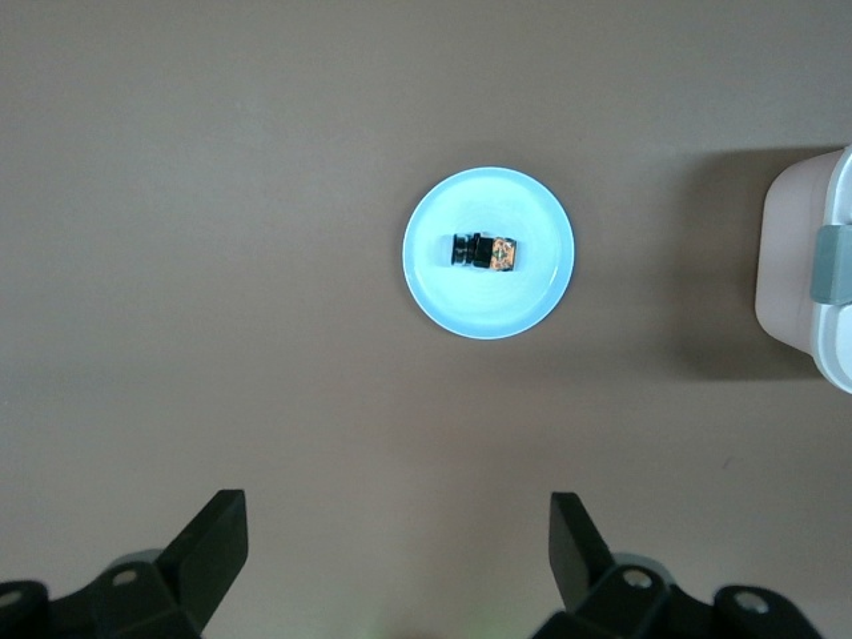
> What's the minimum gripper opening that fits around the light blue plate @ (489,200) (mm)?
Approximately 187mm.
